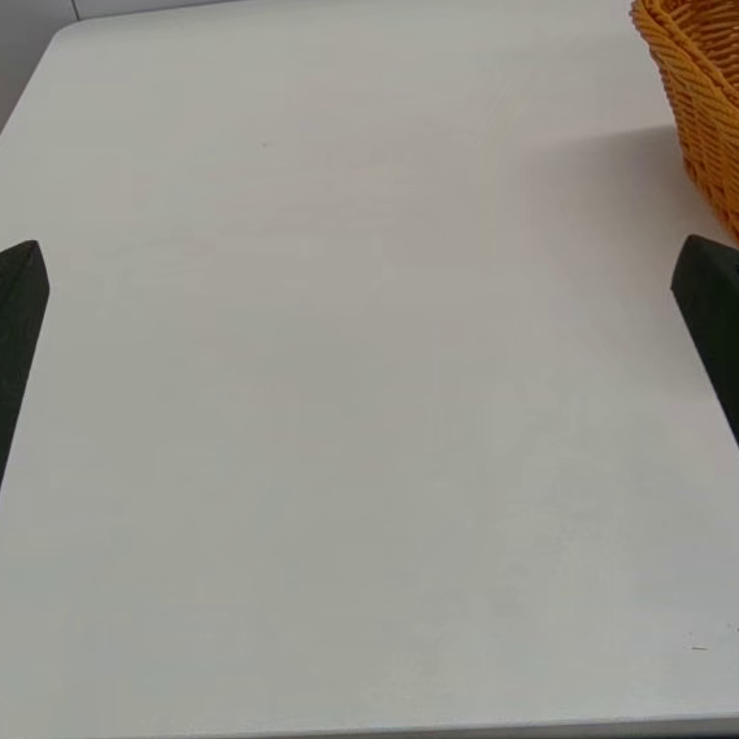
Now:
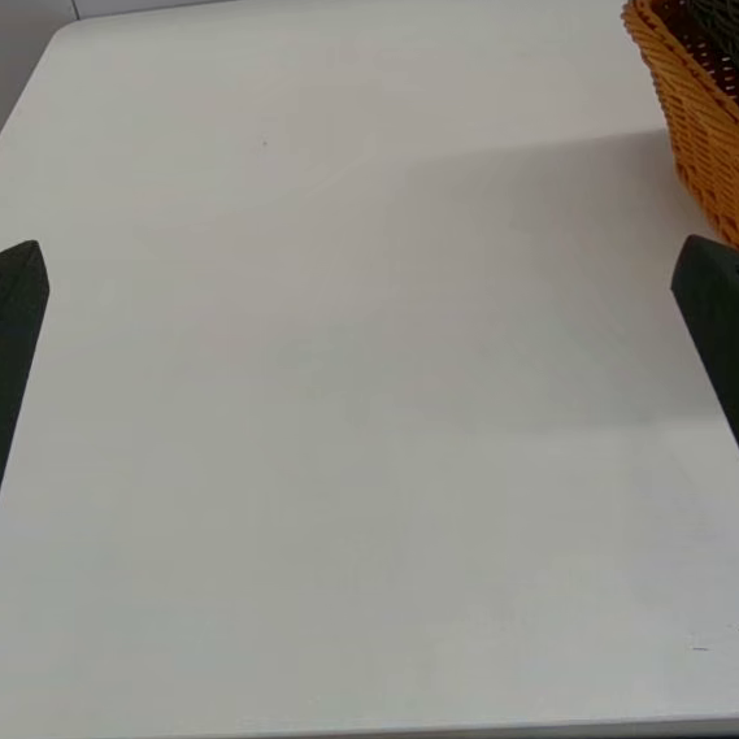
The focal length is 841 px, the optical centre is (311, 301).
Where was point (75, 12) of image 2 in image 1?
[76, 12]
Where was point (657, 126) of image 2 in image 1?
[666, 123]
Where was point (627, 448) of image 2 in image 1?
[632, 447]
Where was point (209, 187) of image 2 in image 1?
[210, 185]
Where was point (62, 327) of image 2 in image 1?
[62, 326]
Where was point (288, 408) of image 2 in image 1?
[290, 406]
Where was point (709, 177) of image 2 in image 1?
[714, 173]
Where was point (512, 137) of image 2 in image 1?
[515, 134]
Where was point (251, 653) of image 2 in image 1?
[251, 654]
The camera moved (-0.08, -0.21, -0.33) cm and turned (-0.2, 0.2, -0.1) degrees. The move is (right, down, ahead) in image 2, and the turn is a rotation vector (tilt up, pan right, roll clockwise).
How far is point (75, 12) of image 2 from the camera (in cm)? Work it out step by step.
Same point in image 1: (76, 12)
Lens distortion: small
Corrected for the turn = (76, 12) rotated by (0.2, -0.2, 0.1) degrees = (73, 8)
Disparity in y = 8 - 12 = -4 px, too small to triangulate
Estimated depth: about 67.3 cm
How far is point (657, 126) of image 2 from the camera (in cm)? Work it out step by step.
Same point in image 1: (666, 123)
Lens distortion: small
Corrected for the turn = (666, 123) rotated by (0.2, -0.2, 0.1) degrees = (663, 121)
Disparity in x = 663 - 657 = 6 px, too small to triangulate
Estimated depth: about 50.1 cm
